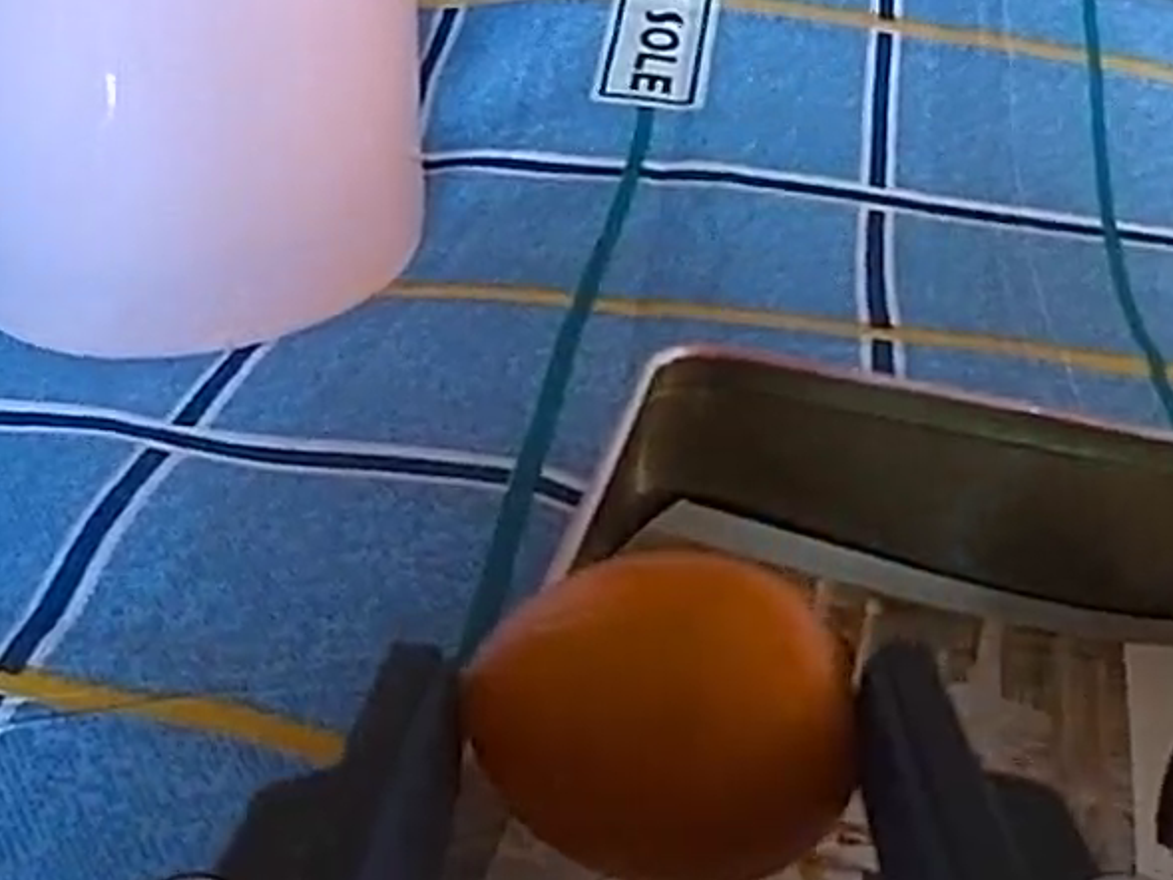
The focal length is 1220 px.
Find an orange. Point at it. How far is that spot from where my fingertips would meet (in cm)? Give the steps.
Where the fingertips would meet: at (651, 688), depth ≈ 13.1 cm
Orange: at (662, 711), depth ≈ 10.5 cm
Ahead = object depth − fingertip depth = 10.5 − 13.1 = -2.6 cm
Right of the fingertips ≈ 0.1 cm
Down from the fingertips ≈ -0.4 cm
Straight-line distance = √(ahead² + right² + down²) = √((-2.6)² + 0.1² + (-0.4)²) = 2.6 cm
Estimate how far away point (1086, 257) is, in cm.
36.2
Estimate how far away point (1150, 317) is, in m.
0.34
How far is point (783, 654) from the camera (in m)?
0.11
